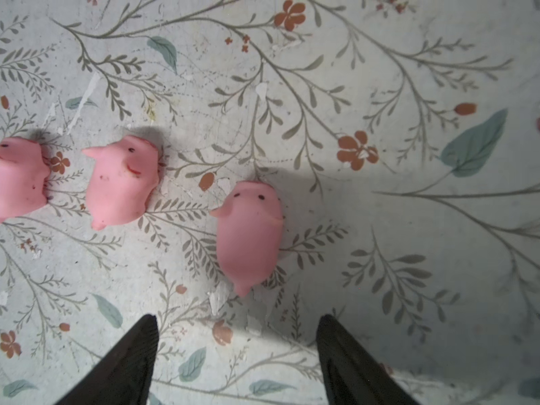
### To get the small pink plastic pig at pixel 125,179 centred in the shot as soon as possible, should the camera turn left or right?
left

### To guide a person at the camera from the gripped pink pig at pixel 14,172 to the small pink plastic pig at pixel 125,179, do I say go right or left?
right

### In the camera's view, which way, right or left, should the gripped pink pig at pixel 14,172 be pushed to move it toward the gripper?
right

